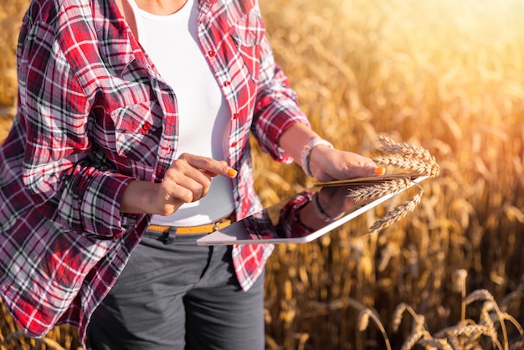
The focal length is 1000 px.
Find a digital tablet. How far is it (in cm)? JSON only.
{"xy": [312, 215], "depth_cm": 117.4}
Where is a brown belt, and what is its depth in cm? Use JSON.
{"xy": [194, 228], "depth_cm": 124.0}
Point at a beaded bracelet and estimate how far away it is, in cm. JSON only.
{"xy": [308, 153], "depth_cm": 124.8}
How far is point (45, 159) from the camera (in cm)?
115.0
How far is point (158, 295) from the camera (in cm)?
125.5
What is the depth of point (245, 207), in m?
1.299
